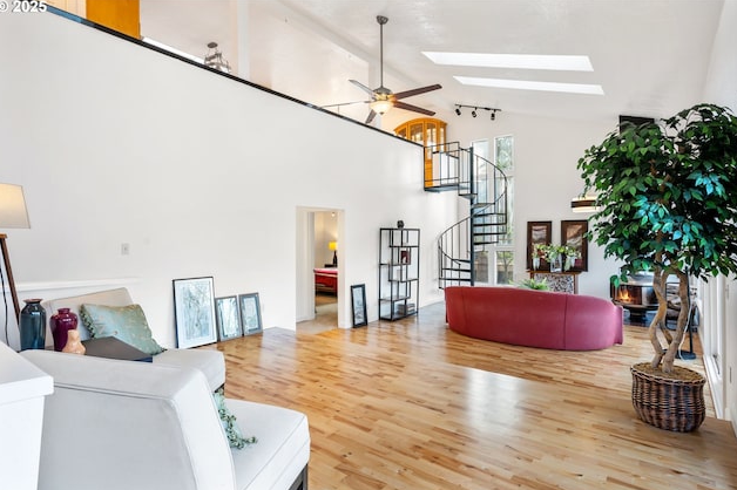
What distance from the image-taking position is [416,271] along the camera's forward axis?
8.70 metres

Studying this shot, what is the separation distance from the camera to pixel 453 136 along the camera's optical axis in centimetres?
1026

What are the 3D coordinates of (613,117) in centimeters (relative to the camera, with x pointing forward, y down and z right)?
(726, -234, 450)

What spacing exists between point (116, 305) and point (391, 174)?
582 cm

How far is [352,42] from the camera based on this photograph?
653 cm

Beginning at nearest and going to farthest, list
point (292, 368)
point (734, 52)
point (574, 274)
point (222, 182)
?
point (734, 52) < point (292, 368) < point (222, 182) < point (574, 274)

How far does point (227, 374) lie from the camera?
378cm

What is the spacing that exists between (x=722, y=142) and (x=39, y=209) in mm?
5125

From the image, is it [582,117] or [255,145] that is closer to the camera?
[255,145]

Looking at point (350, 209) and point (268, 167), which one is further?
point (350, 209)

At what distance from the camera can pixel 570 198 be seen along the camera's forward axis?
867 cm

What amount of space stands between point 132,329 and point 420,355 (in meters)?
3.49

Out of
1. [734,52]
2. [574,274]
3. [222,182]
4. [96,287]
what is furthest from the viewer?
[574,274]

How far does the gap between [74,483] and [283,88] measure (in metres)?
8.36

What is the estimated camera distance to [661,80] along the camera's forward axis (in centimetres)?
456

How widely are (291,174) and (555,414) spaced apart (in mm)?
4464

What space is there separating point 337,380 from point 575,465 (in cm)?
203

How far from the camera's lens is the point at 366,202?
7362 mm

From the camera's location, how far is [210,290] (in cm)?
479

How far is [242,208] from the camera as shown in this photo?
202 inches

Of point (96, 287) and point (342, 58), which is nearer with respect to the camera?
point (96, 287)

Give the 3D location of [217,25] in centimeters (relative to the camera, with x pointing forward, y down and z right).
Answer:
(590, -329, -226)

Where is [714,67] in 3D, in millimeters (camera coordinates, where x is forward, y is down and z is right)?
(3693, -1662, 3233)
